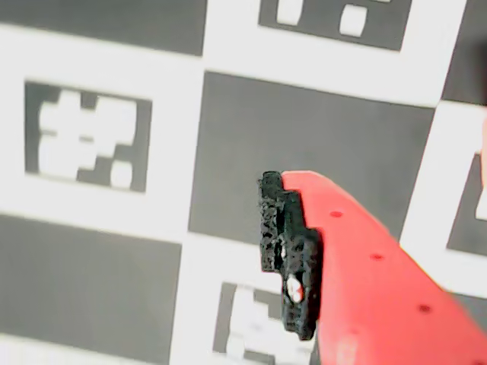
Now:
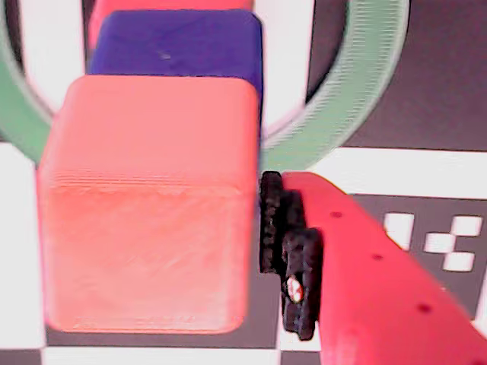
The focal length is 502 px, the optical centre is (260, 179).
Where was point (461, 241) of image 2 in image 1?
out of view
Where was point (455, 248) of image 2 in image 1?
out of view
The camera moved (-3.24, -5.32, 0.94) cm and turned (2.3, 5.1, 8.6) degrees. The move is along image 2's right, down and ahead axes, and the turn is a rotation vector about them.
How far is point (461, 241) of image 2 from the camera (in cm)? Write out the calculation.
Match in image 1: out of view, so can't triangulate
Depth ≈ 9.2 cm
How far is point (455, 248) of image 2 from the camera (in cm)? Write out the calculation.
Match in image 1: out of view, so can't triangulate
Depth ≈ 9.3 cm
